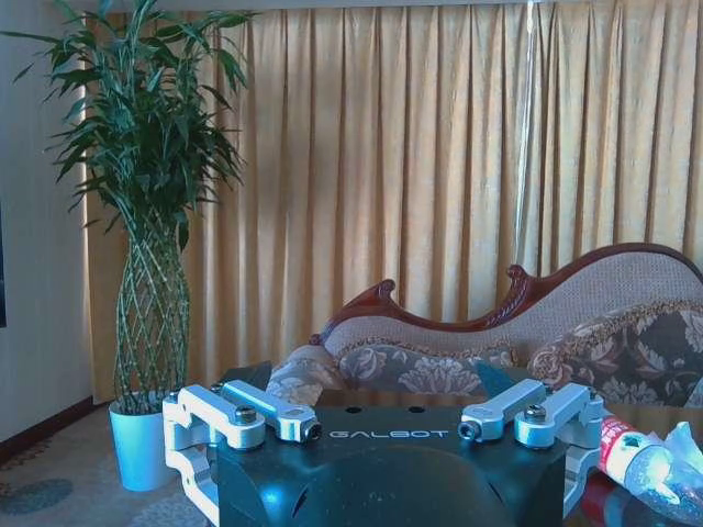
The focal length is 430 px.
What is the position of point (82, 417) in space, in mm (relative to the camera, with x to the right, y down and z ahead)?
(-1580, 868, 2507)

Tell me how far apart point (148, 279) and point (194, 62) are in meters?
1.000

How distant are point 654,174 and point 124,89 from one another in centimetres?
260.7

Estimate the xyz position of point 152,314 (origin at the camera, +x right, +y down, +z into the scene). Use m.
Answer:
(-0.898, 0.202, 1.923)

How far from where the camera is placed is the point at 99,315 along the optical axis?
2.575m

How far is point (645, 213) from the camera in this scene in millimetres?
2326

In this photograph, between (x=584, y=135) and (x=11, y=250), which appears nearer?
(x=11, y=250)

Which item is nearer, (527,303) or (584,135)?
(527,303)

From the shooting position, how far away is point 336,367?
1.679 m

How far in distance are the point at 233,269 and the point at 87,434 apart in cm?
117.0

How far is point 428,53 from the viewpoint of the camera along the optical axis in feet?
7.668

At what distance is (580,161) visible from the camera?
234.5 centimetres

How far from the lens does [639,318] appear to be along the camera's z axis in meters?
1.577

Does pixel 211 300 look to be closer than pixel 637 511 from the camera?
No

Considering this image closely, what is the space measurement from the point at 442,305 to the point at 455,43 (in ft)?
4.723

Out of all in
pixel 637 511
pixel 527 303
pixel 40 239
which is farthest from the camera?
pixel 40 239

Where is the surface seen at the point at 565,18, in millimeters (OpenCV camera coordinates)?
(1133, -1345, 2294)

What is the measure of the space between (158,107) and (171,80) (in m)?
0.419

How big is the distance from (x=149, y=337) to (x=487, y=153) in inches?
76.38

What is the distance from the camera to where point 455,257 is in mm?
2398

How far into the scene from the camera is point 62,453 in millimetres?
2108

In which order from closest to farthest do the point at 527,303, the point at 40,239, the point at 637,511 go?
the point at 637,511, the point at 527,303, the point at 40,239

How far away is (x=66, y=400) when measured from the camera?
2430mm
